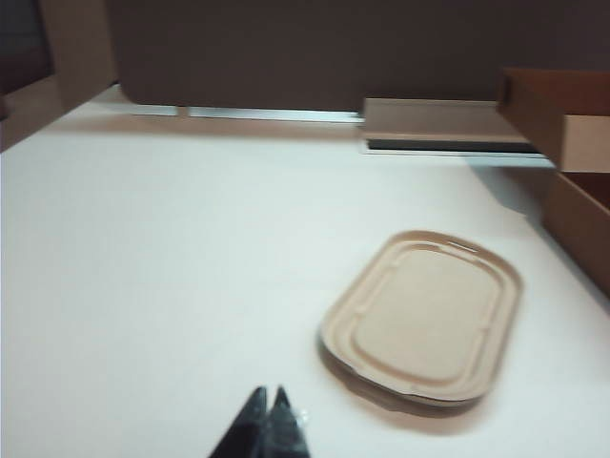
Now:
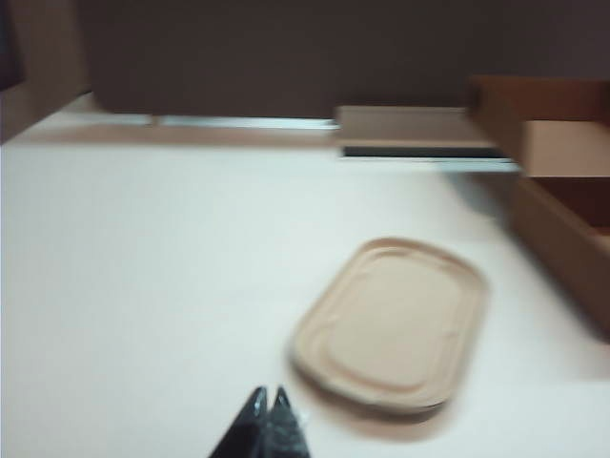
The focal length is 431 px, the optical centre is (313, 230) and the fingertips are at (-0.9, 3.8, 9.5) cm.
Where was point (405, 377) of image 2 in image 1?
[438, 370]
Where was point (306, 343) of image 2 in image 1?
[334, 334]
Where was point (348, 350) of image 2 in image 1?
[378, 342]
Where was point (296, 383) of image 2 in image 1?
[325, 373]
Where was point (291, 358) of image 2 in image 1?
[319, 348]
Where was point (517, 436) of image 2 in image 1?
[556, 435]
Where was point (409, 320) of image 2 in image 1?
[441, 313]
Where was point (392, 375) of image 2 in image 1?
[425, 367]
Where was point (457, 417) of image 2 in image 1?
[493, 412]
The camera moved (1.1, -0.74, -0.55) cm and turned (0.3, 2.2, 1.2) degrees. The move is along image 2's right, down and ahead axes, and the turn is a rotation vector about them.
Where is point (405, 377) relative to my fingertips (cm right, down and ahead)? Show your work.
Same point in image 1: (438, 370)
Lens distortion: small
Corrected for the turn = (438, 370) rotated by (-0.3, -2.2, -1.2) degrees = (423, 369)
Disparity in x = 423 - 405 = 18 px
Pixels from centre = 423 - 313 = 110 px
Depth = (focal length * move right - pixels from centre * move ahead) / disparity = (431 * 1.1 - 110 * (-0.55)) / 18 = (474.1 - (-60.5)) / 18 = 534.6 / 18 = 29.7 cm
Right of the camera = (x - centre x) * depth / focal length = (405 - 313) * 29.7 / 431 = 6.3 cm
Down from the camera = (y - centre y) * depth / focal length = (377 - 230) * 29.7 / 431 = 10.1 cm
From the fingertips = (right, down, depth) - fingertips = (6.3, 10.1, 29.7) - (-0.9, 3.8, 9.5) = (7.2, 6.3, 20.2) cm
Between the fingers? no
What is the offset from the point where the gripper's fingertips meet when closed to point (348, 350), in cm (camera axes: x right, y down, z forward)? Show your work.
Same point in image 1: (378, 342)
Lens distortion: small
Corrected for the turn = (378, 342) rotated by (-0.3, -2.2, -1.2) degrees = (364, 343)
Disparity in x = 364 - 348 = 16 px
Pixels from centre = 364 - 313 = 51 px
Depth = (focal length * move right - pixels from centre * move ahead) / disparity = (431 * 1.1 - 51 * (-0.55)) / 16 = (474.1 - (-28.05)) / 16 = 502.15 / 16 = 31.4 cm
Right of the camera = (x - centre x) * depth / focal length = (348 - 313) * 31.4 / 431 = 2.5 cm
Down from the camera = (y - centre y) * depth / focal length = (350 - 230) * 31.4 / 431 = 8.7 cm
From the fingertips = (right, down, depth) - fingertips = (2.5, 8.7, 31.4) - (-0.9, 3.8, 9.5) = (3.4, 4.9, 21.9) cm
Between the fingers? no
